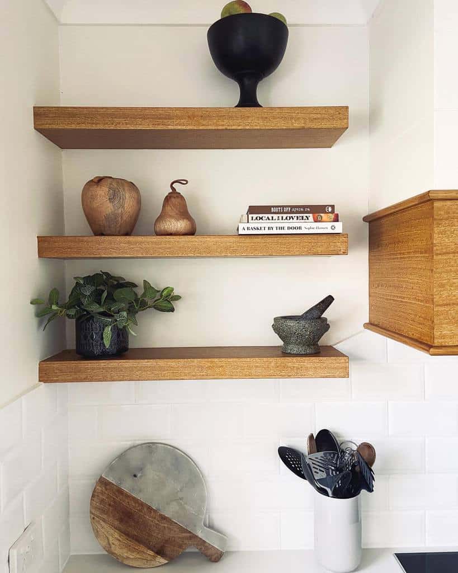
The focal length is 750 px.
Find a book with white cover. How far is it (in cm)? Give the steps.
Pixel: (287, 229)
Endpoints: (238, 229), (341, 228)
Apparent size = sqrt((341 - 238)^2 + (229 - 228)^2) = 103 px
Real size ≈ 24.6 cm
Distance from the camera = focal length * real size / apparent size = 750 * 24.6 / 103 = 179.1 cm
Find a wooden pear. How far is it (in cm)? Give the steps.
Pixel: (174, 214)
Endpoints: (173, 234), (176, 179)
Apparent size = sqrt((176 - 173)^2 + (234 - 179)^2) = 55 px
Real size ≈ 13.4 cm
Distance from the camera = focal length * real size / apparent size = 750 * 13.4 / 55 = 182.7 cm
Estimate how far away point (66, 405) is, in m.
1.968
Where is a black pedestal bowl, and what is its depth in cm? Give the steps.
Pixel: (248, 51)
Endpoints: (243, 106), (250, 13)
Apparent size = sqrt((250 - 243)^2 + (106 - 13)^2) = 93 px
Real size ≈ 22.5 cm
Distance from the camera = focal length * real size / apparent size = 750 * 22.5 / 93 = 181.5 cm
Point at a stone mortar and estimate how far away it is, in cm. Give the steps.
Pixel: (300, 333)
Endpoints: (273, 331), (322, 336)
Apparent size = sqrt((322 - 273)^2 + (336 - 331)^2) = 49 px
Real size ≈ 11.9 cm
Distance from the camera = focal length * real size / apparent size = 750 * 11.9 / 49 = 182.1 cm
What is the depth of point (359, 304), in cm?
199.5
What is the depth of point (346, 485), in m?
1.865
